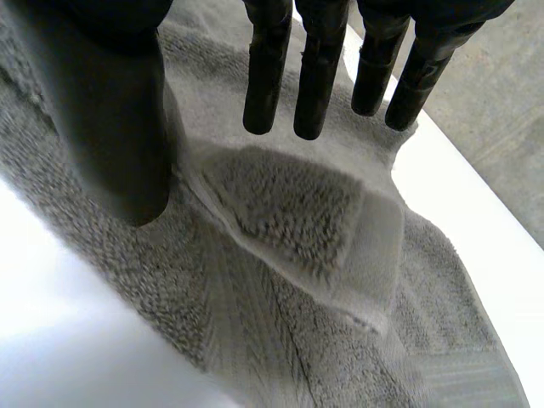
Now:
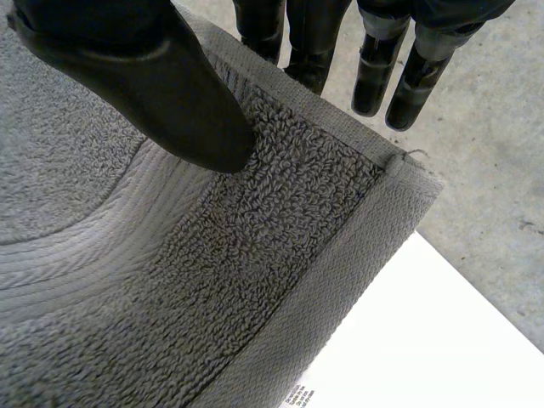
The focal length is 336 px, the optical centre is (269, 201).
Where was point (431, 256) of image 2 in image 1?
out of view
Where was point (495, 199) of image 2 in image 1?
out of view
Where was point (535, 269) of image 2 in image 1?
out of view
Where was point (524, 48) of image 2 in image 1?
out of view
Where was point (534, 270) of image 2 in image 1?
out of view
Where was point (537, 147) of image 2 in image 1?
out of view
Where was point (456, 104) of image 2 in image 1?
out of view
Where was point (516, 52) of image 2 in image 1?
out of view
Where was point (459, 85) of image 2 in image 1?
out of view
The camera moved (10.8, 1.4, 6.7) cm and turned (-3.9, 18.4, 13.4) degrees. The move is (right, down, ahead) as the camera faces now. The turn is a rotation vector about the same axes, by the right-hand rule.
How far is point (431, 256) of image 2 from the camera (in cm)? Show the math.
Match in image 1: out of view, so can't triangulate
Depth by eye ~ 47.6 cm
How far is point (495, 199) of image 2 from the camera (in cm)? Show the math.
Match in image 1: out of view, so can't triangulate
Depth by eye ~ 45.0 cm
